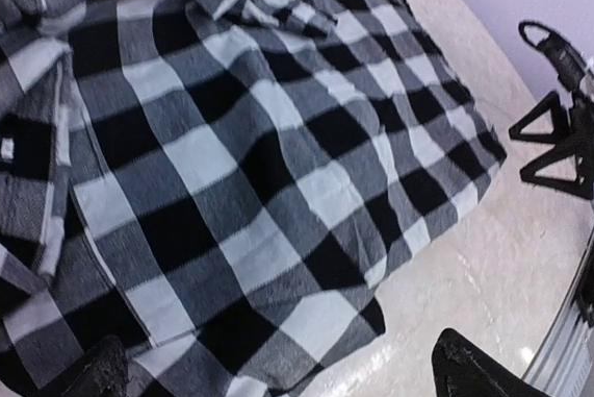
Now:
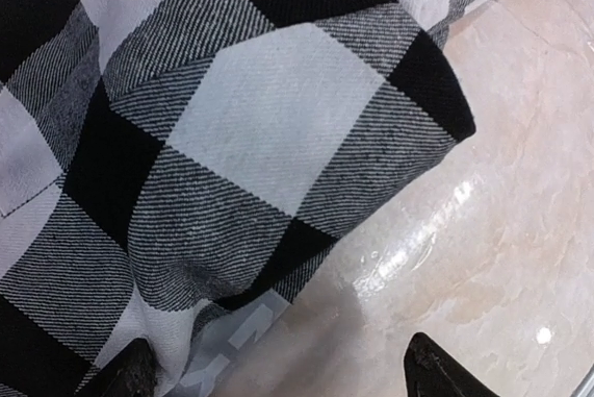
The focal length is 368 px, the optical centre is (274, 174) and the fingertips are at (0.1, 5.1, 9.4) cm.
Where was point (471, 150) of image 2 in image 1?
[382, 339]
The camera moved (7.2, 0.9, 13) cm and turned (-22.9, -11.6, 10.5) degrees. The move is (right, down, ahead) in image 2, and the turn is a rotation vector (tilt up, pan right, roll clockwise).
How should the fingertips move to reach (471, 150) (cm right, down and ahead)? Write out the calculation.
Same point in image 1: (382, 339)
Lens distortion: too large to triangulate
Depth by eye ≈ 12.6 cm
Right of the camera ≈ 7.5 cm
Down from the camera ≈ -0.9 cm
Offset = (right, down, depth) − fingertips = (7.5, -0.9, 12.6) − (0.1, 5.1, 9.4) = (7.4, -6.0, 3.2) cm
Would the fingertips close on that exact spot? no
